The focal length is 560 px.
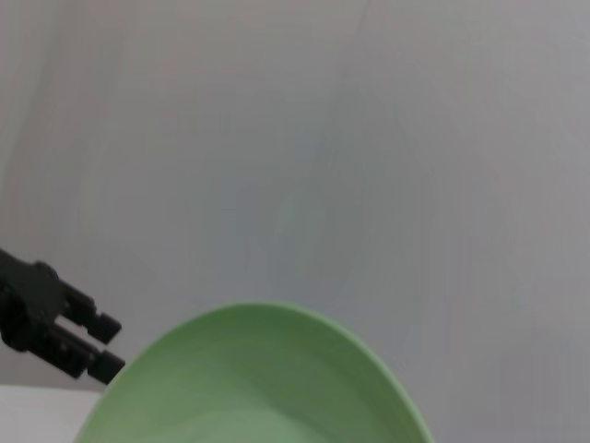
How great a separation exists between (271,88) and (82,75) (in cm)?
54.8

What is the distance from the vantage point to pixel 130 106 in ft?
3.215

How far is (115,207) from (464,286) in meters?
0.652

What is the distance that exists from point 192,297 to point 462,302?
41.0cm

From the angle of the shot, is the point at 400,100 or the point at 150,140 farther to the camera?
the point at 150,140

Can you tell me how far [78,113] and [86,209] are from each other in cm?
20.6

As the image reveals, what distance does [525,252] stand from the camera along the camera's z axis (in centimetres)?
48.5

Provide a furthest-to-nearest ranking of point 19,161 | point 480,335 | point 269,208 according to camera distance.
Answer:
point 19,161
point 269,208
point 480,335

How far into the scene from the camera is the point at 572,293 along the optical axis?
1.491ft

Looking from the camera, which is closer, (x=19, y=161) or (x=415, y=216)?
(x=415, y=216)

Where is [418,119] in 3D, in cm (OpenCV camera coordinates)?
(12.0, -10.6, 57.6)

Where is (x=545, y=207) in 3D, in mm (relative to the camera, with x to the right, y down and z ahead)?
(207, -13, 478)

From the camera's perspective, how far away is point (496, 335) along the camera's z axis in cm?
49.1

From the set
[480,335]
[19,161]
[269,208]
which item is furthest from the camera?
[19,161]

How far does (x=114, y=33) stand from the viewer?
1053mm

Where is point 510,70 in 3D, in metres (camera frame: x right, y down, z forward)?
(0.191, -0.139, 0.515)

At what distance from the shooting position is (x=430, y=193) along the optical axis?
556mm

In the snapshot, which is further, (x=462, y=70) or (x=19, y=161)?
(x=19, y=161)

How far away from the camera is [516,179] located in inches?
19.60

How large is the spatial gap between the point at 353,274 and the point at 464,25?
27.6 cm

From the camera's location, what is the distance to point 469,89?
540 millimetres

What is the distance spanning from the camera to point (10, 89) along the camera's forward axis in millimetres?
1212
